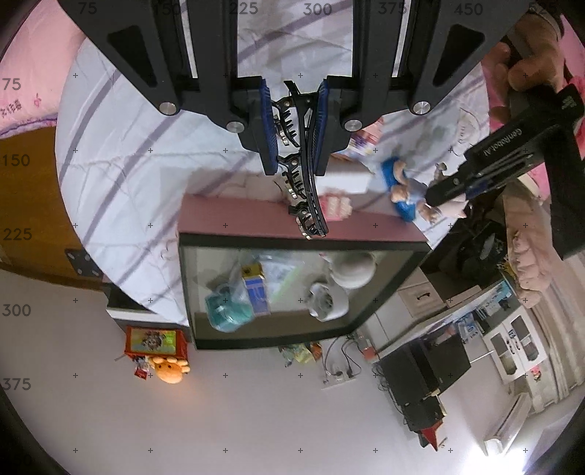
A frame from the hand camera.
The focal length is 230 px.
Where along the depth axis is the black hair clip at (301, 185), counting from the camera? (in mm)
Around 122 millimetres.

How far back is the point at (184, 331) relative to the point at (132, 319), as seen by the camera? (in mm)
Around 161 millimetres.

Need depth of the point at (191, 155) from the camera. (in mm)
Around 155 millimetres.

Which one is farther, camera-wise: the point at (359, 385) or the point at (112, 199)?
The point at (359, 385).

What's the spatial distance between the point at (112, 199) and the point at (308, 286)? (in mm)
Around 271 millimetres.

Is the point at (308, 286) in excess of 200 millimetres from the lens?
Yes.

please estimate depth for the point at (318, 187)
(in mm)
Around 167 millimetres.

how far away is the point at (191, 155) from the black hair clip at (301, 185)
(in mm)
Around 95 millimetres.

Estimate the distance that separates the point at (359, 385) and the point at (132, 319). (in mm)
Around 1321 millimetres.

